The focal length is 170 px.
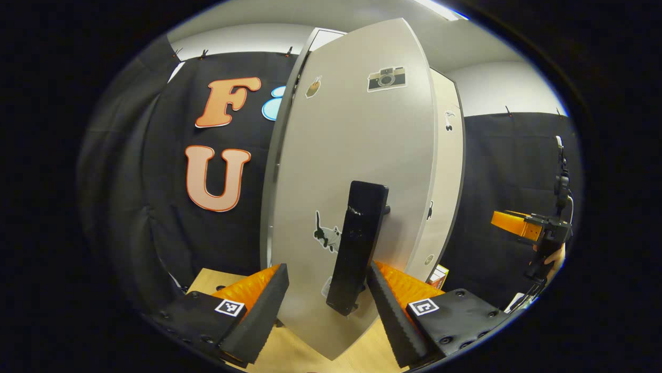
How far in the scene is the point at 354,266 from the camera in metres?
0.132

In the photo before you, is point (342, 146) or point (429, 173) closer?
point (429, 173)

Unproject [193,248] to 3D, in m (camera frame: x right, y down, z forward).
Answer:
(-0.704, 0.362, 0.600)

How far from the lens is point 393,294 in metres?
0.085

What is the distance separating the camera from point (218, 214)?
63.1cm

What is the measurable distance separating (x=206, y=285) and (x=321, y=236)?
764mm

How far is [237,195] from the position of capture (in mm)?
648

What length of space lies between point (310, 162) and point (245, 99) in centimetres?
64.8

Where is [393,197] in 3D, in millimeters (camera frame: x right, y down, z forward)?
(54, 11, 141)

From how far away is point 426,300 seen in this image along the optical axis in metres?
0.065

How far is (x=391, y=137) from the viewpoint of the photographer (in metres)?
0.145

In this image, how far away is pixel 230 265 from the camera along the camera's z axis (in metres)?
0.680

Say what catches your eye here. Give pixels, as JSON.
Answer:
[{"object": "shoe cabinet", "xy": [446, 170]}, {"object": "small cat sticker", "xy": [328, 235]}]

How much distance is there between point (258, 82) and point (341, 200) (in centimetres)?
78.8

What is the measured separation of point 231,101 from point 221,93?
9.1 centimetres

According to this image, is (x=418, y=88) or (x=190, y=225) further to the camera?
(x=190, y=225)

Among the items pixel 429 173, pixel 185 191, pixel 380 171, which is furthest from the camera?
pixel 185 191

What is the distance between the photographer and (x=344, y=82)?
194 millimetres
